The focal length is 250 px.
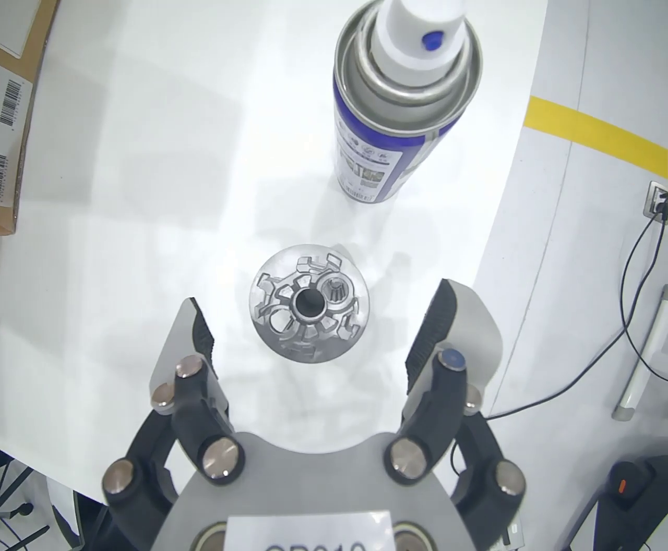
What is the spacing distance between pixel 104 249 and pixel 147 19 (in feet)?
0.563

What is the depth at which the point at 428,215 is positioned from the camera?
0.523ft

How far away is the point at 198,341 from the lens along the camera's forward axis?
96mm

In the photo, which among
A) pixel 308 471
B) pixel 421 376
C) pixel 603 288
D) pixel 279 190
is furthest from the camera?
pixel 603 288

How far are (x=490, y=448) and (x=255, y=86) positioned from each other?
22.0 centimetres

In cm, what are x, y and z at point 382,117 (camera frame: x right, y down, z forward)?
(1.6, -4.5, 6.9)

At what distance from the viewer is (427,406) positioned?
68 millimetres

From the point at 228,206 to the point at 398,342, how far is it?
148 mm

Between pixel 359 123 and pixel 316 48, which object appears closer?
pixel 359 123

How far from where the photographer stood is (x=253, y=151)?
0.165 metres

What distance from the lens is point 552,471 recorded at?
2.486 feet

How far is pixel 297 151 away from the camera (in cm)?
16.3

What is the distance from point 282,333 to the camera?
0.124 meters

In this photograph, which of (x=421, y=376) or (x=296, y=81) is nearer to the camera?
(x=421, y=376)

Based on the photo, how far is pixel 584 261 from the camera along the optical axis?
730 mm

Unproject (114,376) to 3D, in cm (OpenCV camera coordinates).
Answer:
(-17.1, 7.9, 19.9)

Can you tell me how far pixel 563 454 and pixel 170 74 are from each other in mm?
1267

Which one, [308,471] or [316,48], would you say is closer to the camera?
[308,471]

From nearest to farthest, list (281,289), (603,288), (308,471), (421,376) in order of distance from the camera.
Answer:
(308,471) → (421,376) → (281,289) → (603,288)

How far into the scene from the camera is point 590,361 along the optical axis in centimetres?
73.8

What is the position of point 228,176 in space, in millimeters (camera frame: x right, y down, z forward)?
(-67, -69, 169)

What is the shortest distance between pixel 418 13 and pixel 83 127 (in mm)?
244

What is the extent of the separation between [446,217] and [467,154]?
42mm
